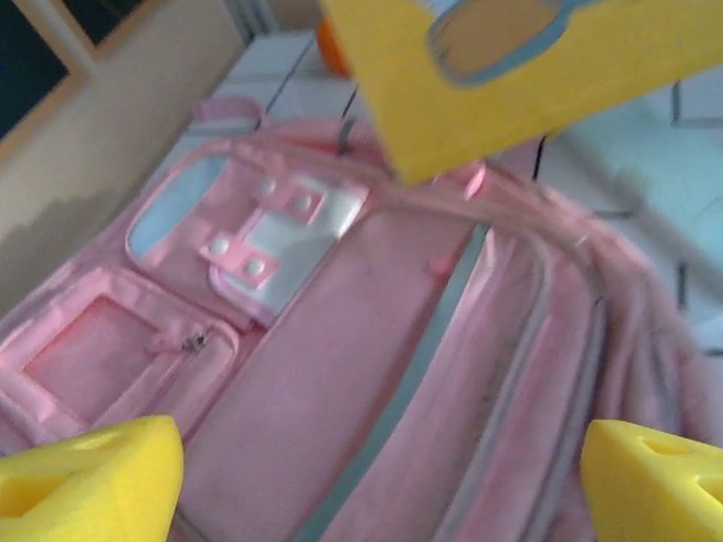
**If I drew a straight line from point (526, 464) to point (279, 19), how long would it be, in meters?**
approx 0.694 m

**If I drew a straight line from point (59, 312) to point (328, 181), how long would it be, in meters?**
approx 0.209 m

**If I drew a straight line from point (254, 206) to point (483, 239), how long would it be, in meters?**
approx 0.179 m

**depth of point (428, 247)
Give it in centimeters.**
31.3 cm from the camera.

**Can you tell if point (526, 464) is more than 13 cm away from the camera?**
yes

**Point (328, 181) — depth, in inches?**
15.2 in or so.

